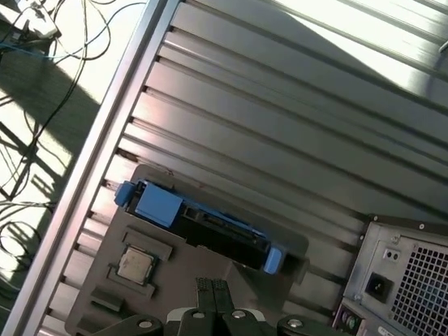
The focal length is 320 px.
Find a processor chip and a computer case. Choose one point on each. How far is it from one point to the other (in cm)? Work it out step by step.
Processor chip: at (134, 264), depth ≈ 34.9 cm
Computer case: at (407, 286), depth ≈ 30.2 cm
Difference across the image ≈ 26.8 cm
Depth difference = 34.9 − 30.2 = 4.7 cm
Distance = √(difference across the image² + depth difference²) = √(26.8² + 4.7²) = 27.2 cm
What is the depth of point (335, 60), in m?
0.39
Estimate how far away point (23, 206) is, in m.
1.20
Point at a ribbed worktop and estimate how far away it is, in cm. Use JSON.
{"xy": [299, 115], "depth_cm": 38.3}
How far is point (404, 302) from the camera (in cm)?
29.5
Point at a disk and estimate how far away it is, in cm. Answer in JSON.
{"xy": [213, 226], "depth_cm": 22.0}
